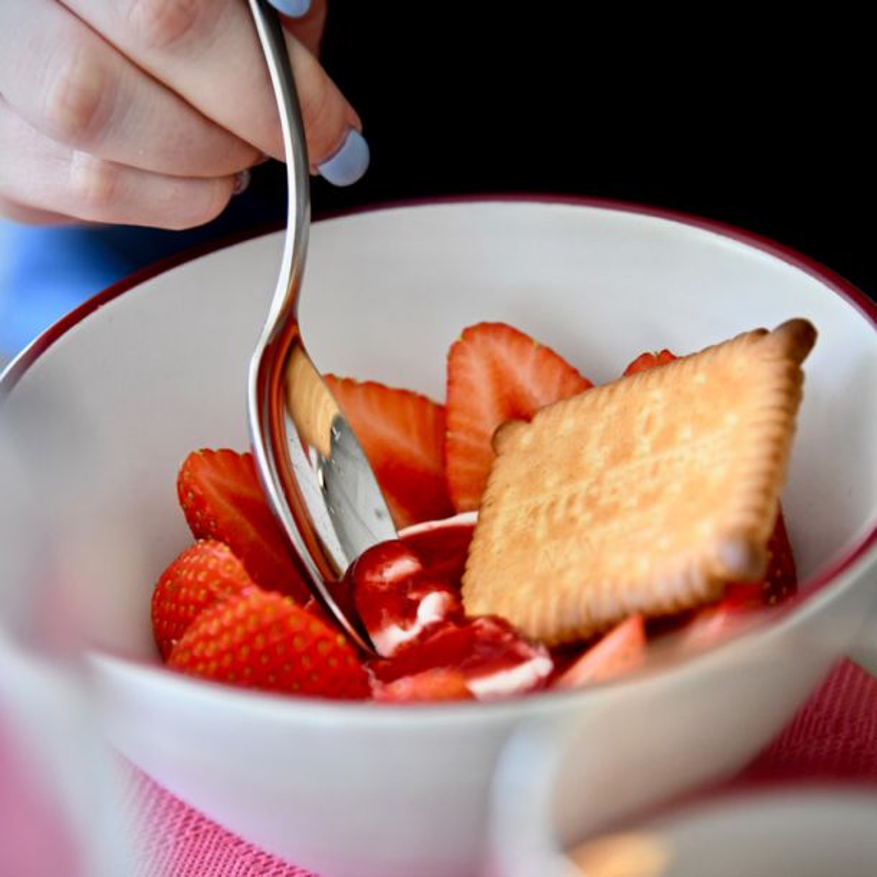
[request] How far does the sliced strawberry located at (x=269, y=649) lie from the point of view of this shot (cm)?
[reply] 29.5 centimetres
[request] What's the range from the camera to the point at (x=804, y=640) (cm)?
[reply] 27.0 centimetres
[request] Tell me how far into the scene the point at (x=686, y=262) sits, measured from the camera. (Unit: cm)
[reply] 38.0 centimetres
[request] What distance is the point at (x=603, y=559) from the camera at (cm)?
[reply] 30.7 centimetres
